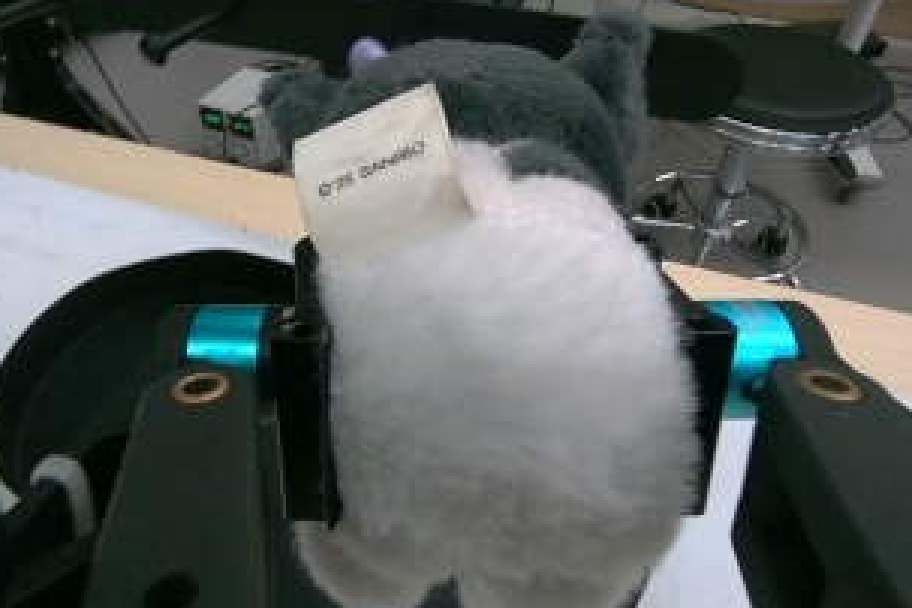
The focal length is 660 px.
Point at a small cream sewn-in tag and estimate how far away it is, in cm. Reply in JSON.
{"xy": [377, 173], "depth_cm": 8.3}
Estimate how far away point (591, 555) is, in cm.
7.0
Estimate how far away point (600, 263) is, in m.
0.074
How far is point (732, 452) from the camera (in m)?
0.291
